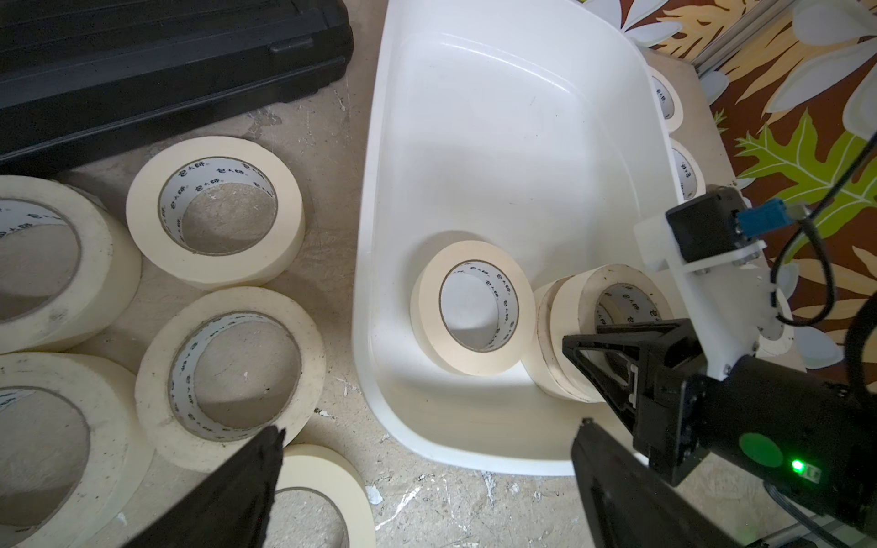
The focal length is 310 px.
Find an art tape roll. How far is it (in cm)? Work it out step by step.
Location: (205, 162)
Opposite edges: (206, 137), (223, 287)
Apparent span = sqrt((223 - 206)^2 + (287 - 137)^2) = 151 px
True span ≈ 11.8 cm
Distance from the camera = focal length * true span / apparent span = 310 * 11.8 / 151 = 24.2 cm
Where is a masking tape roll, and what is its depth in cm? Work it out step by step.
Location: (476, 259)
Opposite edges: (472, 240), (472, 375)
Apparent span = 375 - 240 = 135 px
True span ≈ 11.5 cm
Distance from the camera = focal length * true span / apparent span = 310 * 11.5 / 135 = 26.4 cm
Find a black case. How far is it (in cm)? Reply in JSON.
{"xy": [120, 73], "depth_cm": 20.8}
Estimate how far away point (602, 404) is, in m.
0.30
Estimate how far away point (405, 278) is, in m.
0.30
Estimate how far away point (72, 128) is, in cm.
21.3
